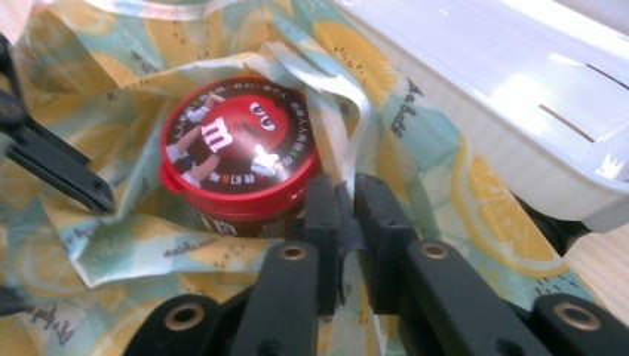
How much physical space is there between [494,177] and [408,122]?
34mm

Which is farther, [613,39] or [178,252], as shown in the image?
[613,39]

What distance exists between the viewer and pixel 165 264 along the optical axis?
0.344 ft

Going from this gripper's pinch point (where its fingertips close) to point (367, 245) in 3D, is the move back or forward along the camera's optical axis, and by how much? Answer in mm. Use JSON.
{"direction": "back", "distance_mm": 32}

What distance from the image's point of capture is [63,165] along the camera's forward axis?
0.10 m

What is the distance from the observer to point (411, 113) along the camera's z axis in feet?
0.37

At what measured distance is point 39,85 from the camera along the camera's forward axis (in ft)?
0.47

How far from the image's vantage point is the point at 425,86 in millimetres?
166

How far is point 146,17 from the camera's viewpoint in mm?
152

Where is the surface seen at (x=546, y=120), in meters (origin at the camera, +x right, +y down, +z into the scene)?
(0.139, -0.034, 0.191)

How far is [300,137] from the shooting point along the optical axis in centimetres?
12.8

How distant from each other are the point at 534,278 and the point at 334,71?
0.09 meters

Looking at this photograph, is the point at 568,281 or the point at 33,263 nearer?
the point at 568,281

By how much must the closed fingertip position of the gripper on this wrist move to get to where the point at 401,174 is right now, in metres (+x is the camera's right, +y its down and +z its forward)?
(0.023, -0.008, 0.004)

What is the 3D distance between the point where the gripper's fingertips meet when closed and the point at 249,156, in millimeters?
37

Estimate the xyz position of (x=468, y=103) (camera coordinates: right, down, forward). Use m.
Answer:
(0.073, -0.036, 0.153)

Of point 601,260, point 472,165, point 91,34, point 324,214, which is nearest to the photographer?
point 324,214

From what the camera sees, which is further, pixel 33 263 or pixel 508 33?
pixel 508 33

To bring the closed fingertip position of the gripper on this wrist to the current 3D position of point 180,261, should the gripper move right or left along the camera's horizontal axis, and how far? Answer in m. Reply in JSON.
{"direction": "left", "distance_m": 0.053}

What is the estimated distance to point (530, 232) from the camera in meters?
0.10

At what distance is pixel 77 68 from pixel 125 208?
66 millimetres

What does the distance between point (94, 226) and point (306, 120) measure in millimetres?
85

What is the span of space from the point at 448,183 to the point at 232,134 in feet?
0.27

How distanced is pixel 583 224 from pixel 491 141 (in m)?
0.06

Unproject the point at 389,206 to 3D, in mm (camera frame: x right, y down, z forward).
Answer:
(19, 7, 80)

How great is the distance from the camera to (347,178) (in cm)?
9.8

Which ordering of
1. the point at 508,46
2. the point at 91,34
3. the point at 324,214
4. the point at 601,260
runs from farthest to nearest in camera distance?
the point at 508,46 > the point at 601,260 > the point at 91,34 > the point at 324,214
